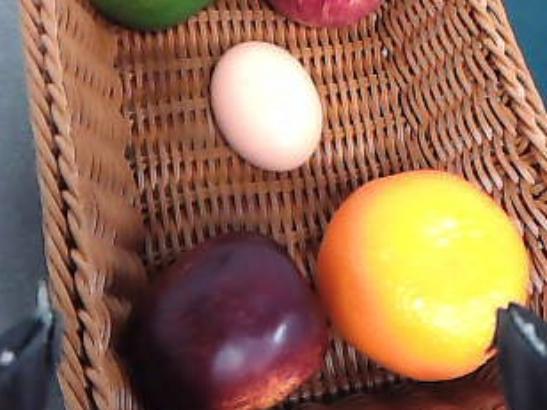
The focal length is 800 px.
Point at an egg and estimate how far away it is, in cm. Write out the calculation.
Location: (265, 94)
Endpoints: (236, 47), (296, 166)
Apparent span = sqrt((296 - 236)^2 + (166 - 47)^2) = 133 px
Physical span: about 5.7 cm
Depth = focal length * physical span / apparent span = 800 * 5.7 / 133 = 34.3 cm
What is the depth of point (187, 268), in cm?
27.5
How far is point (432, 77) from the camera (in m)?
0.37
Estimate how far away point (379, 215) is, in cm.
29.3
